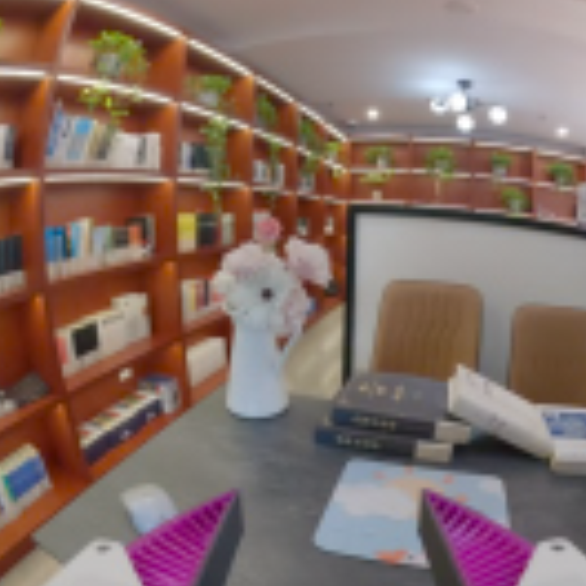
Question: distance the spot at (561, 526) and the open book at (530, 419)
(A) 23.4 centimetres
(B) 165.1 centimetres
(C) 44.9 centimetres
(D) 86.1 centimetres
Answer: (A) 23.4 centimetres

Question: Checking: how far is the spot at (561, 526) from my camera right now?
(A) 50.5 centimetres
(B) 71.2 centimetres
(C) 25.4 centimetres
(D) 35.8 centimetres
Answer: (D) 35.8 centimetres

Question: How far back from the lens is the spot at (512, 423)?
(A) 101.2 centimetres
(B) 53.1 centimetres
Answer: (B) 53.1 centimetres

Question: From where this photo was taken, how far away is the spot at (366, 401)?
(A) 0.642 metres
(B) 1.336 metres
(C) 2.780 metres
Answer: (A) 0.642 metres

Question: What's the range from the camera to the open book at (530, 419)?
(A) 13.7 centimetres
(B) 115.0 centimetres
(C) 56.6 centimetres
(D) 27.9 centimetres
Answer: (C) 56.6 centimetres

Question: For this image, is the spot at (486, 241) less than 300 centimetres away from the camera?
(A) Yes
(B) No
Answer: (A) Yes

